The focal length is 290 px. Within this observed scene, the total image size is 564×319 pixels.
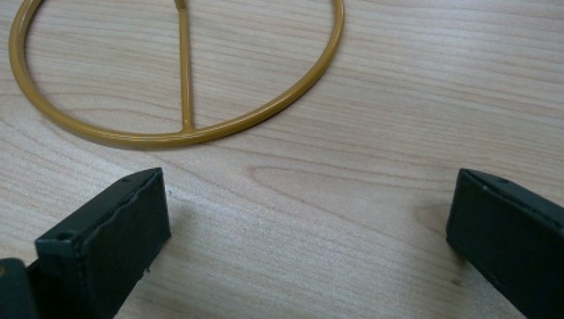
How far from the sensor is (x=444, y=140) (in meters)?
0.109

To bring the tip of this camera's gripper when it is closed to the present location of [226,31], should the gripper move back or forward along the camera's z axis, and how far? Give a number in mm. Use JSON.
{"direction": "forward", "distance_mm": 23}

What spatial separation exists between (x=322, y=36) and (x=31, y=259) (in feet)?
0.447

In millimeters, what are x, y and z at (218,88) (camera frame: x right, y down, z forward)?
(-26, -29, 120)

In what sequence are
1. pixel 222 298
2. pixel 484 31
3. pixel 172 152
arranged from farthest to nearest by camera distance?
pixel 484 31 → pixel 172 152 → pixel 222 298

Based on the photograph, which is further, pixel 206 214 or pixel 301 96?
pixel 301 96

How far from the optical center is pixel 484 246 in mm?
69

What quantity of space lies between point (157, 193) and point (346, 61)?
9.5 centimetres

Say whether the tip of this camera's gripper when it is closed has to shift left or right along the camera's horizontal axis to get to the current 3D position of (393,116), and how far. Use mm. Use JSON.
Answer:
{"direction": "right", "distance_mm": 35}

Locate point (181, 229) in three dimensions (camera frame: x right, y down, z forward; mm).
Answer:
(-32, 23, 93)

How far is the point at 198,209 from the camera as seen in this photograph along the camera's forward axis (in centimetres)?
9.6

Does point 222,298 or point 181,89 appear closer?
point 222,298

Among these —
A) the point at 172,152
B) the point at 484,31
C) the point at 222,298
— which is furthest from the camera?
the point at 484,31

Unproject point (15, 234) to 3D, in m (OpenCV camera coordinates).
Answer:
(-0.085, 0.024, 0.092)

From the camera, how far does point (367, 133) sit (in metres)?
0.110

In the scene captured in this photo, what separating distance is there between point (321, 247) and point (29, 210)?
97 millimetres

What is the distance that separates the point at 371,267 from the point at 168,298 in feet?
0.199

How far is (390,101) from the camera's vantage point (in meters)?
0.117

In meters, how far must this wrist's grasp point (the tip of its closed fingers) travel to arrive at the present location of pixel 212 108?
0.045

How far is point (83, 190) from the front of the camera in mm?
99

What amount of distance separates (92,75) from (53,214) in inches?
2.44

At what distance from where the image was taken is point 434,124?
112 mm

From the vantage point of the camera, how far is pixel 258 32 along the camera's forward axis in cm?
13.6

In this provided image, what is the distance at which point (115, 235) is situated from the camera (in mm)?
60

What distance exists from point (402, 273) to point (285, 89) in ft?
0.260

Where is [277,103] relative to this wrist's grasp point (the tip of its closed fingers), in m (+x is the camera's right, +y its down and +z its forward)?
(-0.010, -0.028, 0.000)
